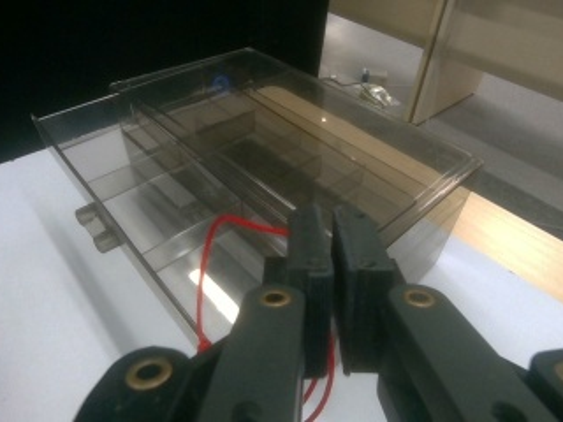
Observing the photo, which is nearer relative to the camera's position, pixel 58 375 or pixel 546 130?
pixel 58 375

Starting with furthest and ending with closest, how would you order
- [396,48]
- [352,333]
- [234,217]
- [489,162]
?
[396,48] > [489,162] > [234,217] > [352,333]

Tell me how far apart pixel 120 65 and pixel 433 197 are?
0.87 m

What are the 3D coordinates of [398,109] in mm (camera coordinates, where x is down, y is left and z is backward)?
(-470, -543, -1759)

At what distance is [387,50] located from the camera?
2269mm

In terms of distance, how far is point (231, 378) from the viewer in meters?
0.05

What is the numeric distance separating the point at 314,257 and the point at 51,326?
251 mm

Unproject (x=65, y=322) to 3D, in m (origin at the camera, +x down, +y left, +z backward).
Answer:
(0.076, 0.146, -0.262)

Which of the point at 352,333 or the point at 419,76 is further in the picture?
the point at 419,76

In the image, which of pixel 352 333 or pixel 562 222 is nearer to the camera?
pixel 352 333

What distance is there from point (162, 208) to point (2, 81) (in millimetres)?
646

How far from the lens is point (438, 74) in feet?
5.12

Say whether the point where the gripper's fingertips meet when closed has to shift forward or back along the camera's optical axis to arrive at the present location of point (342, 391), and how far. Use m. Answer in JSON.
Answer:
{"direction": "forward", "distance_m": 0.122}

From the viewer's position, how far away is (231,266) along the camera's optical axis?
26.9 centimetres

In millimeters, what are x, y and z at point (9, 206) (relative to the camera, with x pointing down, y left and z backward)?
(-4, 240, -341)

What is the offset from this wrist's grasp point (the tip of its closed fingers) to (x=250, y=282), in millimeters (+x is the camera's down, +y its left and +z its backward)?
(41, 32, -144)

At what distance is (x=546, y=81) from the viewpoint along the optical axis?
1242mm

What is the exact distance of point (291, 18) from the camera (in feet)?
3.76

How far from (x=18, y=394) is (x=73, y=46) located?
766 millimetres

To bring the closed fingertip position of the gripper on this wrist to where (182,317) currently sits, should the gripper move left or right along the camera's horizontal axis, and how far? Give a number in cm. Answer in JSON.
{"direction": "left", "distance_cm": 5.3}

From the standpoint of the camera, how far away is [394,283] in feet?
0.24

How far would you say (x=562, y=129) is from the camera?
170.7 centimetres

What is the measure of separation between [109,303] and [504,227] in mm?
355

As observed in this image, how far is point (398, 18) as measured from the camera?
151.0 centimetres

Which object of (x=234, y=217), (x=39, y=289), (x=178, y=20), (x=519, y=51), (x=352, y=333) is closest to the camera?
(x=352, y=333)

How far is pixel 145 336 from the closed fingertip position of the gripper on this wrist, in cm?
19.4

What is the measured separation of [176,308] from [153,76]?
0.684ft
